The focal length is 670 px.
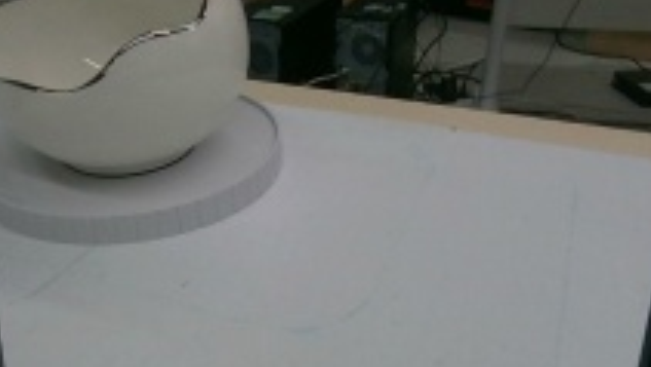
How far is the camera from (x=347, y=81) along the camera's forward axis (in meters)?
1.823

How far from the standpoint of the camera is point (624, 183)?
14.03 inches

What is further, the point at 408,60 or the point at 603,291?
the point at 408,60

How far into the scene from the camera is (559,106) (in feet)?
6.915

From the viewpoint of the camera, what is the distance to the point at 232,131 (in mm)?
376

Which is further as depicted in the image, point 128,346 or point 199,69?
point 199,69

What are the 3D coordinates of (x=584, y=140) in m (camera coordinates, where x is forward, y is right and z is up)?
(0.409, 0.147, 0.023)

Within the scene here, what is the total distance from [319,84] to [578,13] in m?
0.753

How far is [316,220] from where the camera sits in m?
0.323

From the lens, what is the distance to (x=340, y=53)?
1.796m

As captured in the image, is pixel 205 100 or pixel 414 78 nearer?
pixel 205 100

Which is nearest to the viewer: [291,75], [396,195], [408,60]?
[396,195]

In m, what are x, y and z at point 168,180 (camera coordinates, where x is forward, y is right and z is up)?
(0.327, -0.078, 0.002)

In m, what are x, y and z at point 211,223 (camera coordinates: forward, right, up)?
(0.318, -0.055, -0.019)

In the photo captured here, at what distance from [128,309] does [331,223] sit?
0.106 meters

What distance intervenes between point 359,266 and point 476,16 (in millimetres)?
2703

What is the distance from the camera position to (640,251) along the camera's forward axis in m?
0.305

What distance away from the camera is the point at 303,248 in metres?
0.302

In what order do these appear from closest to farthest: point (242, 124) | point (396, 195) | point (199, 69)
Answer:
1. point (199, 69)
2. point (396, 195)
3. point (242, 124)

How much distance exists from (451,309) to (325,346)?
5.5 centimetres

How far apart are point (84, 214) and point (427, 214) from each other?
162 millimetres

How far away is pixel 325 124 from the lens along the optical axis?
419mm

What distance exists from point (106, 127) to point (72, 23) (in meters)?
0.107
